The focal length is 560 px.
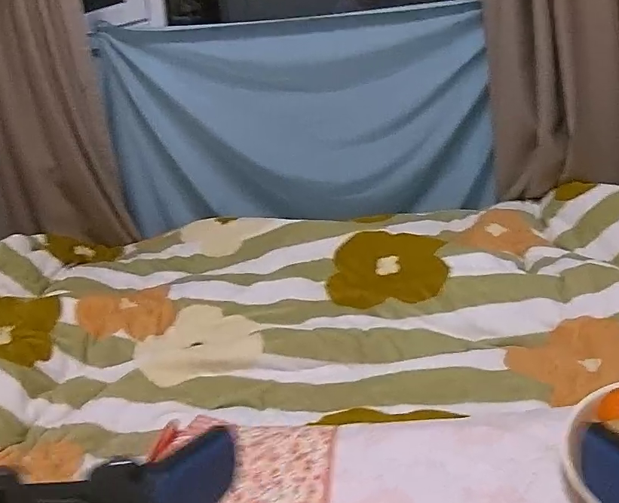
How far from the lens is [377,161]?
65.77 inches

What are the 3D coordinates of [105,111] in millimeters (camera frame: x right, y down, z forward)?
(-645, -439, 1641)

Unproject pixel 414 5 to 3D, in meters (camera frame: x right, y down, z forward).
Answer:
(0.274, -0.711, 1.490)

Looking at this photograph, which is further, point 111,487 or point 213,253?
point 213,253

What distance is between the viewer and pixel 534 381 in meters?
0.805

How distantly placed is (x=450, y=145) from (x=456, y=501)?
1.349 meters

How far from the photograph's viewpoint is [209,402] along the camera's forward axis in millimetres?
928

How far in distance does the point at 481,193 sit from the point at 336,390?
3.299 ft

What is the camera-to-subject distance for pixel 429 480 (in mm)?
461

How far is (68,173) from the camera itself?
1.573m

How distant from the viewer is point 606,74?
1253 millimetres

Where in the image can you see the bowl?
[590,491]

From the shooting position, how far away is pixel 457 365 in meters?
0.876

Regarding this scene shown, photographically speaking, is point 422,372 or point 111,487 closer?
point 111,487

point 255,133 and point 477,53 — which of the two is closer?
point 477,53

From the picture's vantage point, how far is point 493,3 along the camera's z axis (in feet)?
4.192

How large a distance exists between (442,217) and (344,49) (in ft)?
1.851

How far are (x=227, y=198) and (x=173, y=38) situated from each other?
525 millimetres
